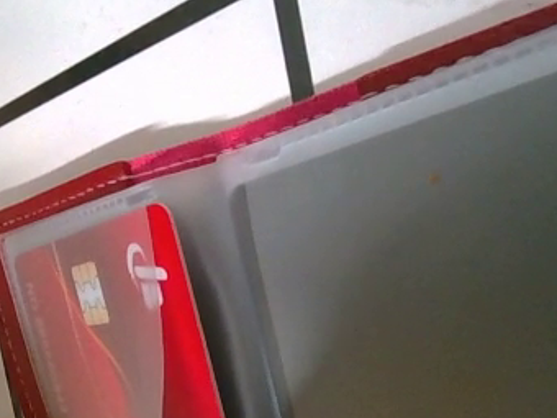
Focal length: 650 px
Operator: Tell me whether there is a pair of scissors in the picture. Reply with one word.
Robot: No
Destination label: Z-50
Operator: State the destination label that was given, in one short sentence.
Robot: The destination label is Z-50.
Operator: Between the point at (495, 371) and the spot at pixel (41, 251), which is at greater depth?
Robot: That would be the spot at pixel (41, 251).
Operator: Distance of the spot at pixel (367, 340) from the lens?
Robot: About 8.0 centimeters.
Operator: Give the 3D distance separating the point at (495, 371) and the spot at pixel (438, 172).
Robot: Around 2.3 centimeters, point to point.
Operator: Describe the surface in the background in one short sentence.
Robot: It is a white surface with dark lines across it.
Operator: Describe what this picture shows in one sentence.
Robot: An open red wallet-like holder with white stitching and clear plastic sleeves holds a red card with a chip, next to a larger grey panel behind plastic.
